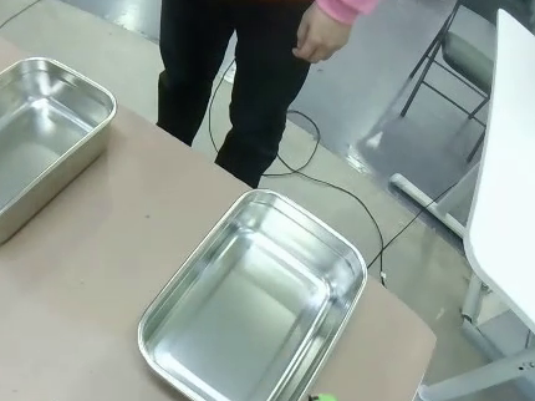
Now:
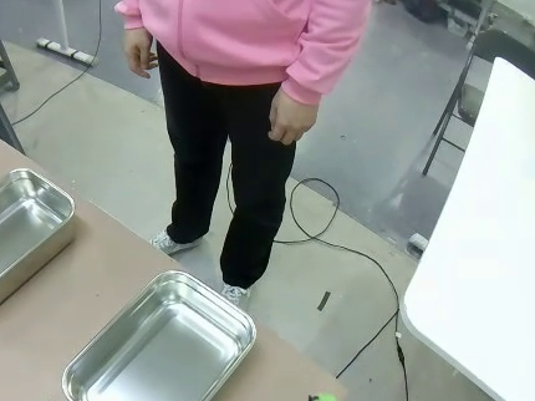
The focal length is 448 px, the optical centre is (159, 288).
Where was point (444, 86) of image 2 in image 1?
[421, 32]
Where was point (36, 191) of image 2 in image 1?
[52, 87]
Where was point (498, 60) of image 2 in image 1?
[502, 13]
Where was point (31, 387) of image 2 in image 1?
[72, 347]
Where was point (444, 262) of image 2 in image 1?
[497, 202]
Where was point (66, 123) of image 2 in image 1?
[27, 46]
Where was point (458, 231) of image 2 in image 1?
[502, 172]
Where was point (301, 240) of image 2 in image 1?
[283, 174]
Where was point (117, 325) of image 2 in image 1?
[197, 258]
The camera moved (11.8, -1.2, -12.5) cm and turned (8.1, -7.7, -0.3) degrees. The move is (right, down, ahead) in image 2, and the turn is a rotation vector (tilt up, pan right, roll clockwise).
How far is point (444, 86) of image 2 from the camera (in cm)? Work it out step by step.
Same point in image 1: (421, 32)
Lens distortion: too large to triangulate
Estimated depth ~ 228.6 cm
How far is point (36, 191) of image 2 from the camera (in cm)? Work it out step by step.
Same point in image 1: (52, 87)
Lens distortion: too large to triangulate
Estimated depth ~ 58.4 cm
